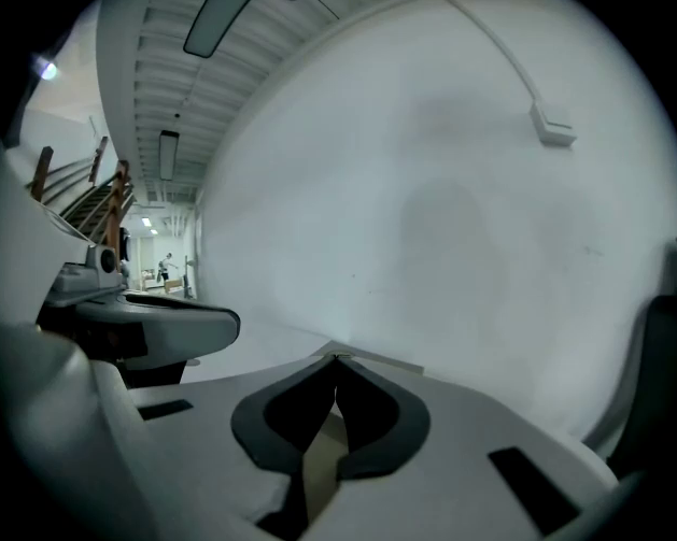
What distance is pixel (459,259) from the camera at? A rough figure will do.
0.31 m
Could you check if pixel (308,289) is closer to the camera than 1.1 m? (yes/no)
yes
